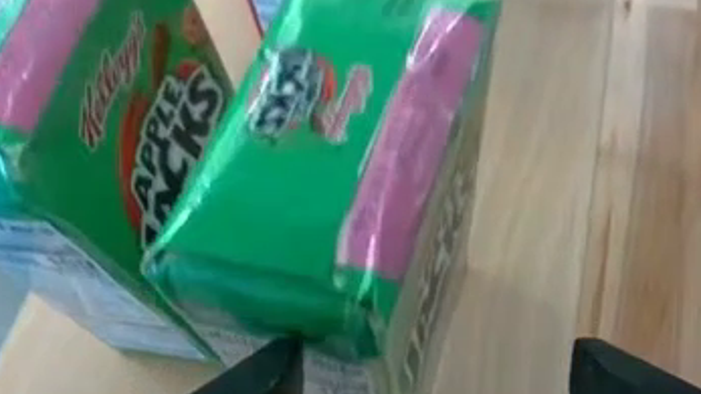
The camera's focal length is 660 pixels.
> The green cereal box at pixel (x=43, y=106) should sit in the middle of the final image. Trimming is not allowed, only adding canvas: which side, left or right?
Left.
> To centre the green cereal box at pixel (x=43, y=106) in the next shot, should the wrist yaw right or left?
Left.
